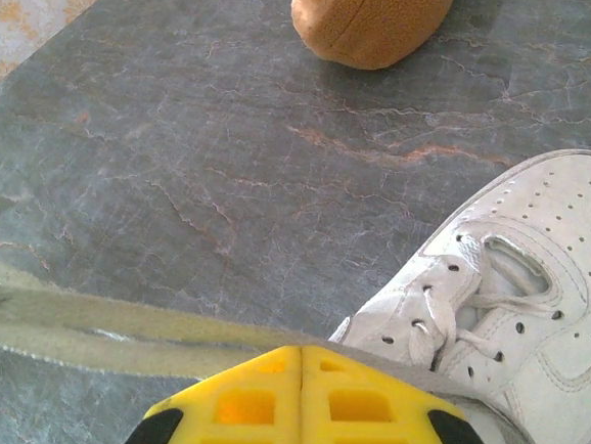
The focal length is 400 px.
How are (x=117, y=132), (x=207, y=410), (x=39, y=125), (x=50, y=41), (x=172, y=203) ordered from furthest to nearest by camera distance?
1. (x=50, y=41)
2. (x=39, y=125)
3. (x=117, y=132)
4. (x=172, y=203)
5. (x=207, y=410)

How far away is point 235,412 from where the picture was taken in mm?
74

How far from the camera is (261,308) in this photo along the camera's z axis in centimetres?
24.3

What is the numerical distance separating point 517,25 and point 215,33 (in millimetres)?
258

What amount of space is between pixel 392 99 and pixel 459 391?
214mm

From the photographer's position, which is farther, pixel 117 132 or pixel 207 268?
pixel 117 132

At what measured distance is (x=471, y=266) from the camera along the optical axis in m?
0.139

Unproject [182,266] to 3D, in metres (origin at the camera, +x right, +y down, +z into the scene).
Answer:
(-0.077, 0.030, 0.275)

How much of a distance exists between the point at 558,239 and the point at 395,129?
0.143 meters

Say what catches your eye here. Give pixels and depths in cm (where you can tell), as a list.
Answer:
- lace [96,333]
- shoe [531,310]: 13.2 cm

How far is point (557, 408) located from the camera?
129 mm

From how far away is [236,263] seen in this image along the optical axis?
0.858 ft

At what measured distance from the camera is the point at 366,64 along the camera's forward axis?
0.266 meters

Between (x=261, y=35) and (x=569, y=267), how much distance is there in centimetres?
30.9

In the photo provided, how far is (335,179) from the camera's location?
0.868 ft

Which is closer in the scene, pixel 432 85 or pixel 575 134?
pixel 575 134

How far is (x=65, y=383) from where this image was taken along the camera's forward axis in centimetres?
26.5

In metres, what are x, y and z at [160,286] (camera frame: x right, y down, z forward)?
(-0.092, 0.044, 0.274)
